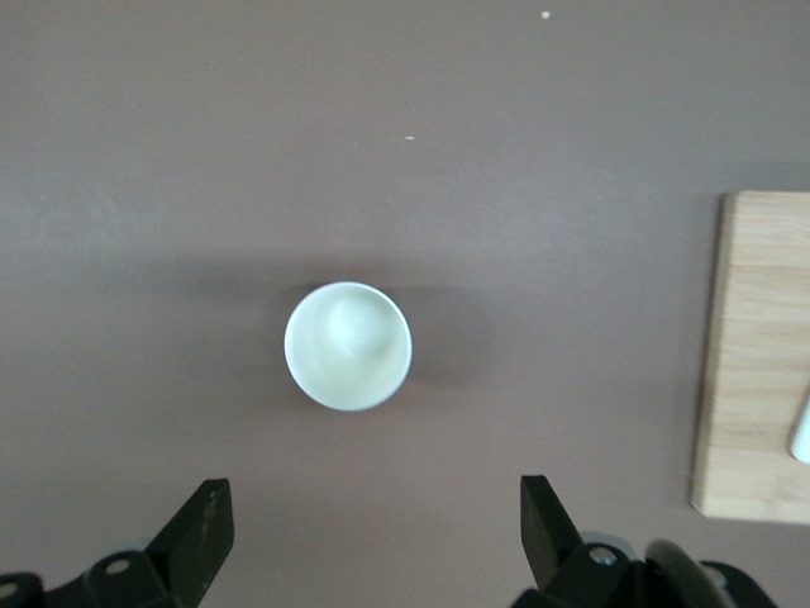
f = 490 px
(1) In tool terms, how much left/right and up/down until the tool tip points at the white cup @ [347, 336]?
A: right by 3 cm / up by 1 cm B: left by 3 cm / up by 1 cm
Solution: B
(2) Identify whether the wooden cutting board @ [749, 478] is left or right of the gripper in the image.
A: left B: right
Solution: B
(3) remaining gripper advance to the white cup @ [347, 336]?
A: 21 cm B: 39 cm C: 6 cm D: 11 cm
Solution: A
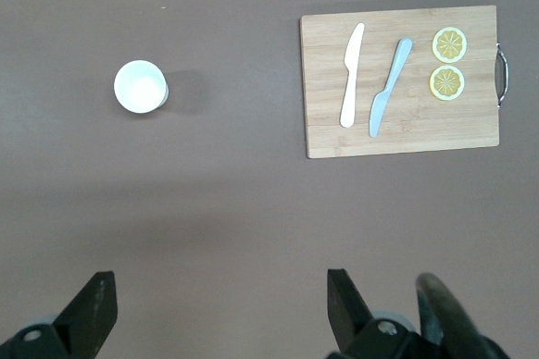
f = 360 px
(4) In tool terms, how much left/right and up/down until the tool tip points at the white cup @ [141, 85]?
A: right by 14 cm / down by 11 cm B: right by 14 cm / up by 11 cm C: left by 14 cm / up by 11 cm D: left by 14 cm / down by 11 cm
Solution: C
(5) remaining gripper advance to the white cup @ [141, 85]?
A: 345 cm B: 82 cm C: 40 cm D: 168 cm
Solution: C
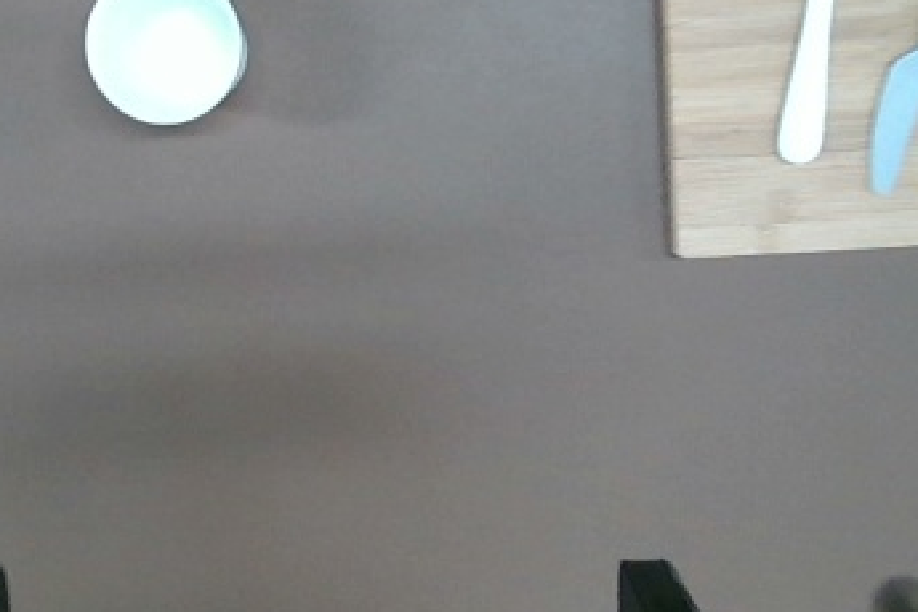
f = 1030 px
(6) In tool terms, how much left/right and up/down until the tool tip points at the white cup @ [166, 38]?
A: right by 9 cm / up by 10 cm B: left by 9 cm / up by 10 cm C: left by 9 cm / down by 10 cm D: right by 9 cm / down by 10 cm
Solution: B
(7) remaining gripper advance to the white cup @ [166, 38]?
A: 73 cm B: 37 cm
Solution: B
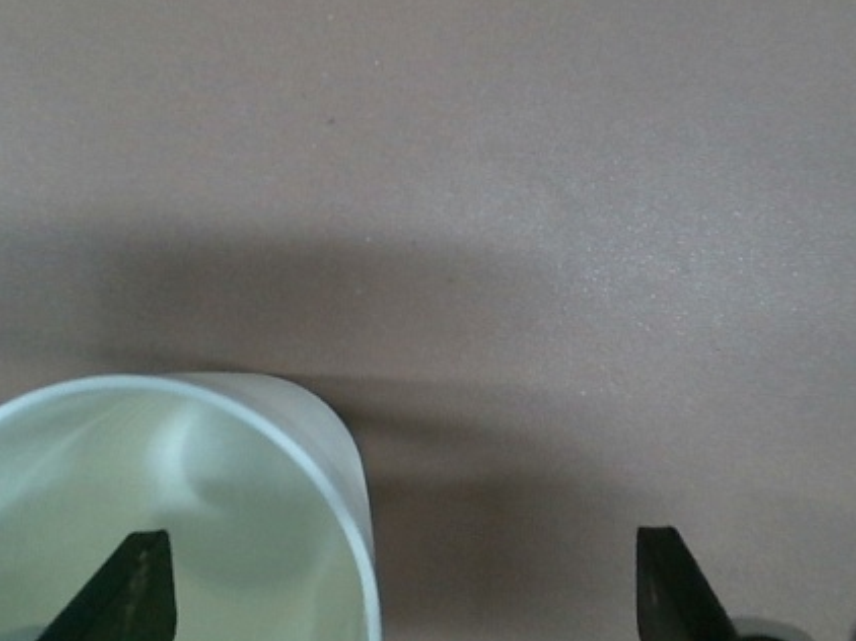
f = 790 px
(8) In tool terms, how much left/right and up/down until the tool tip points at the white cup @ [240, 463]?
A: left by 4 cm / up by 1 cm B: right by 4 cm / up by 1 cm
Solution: A
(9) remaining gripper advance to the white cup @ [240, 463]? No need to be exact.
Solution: 3 cm
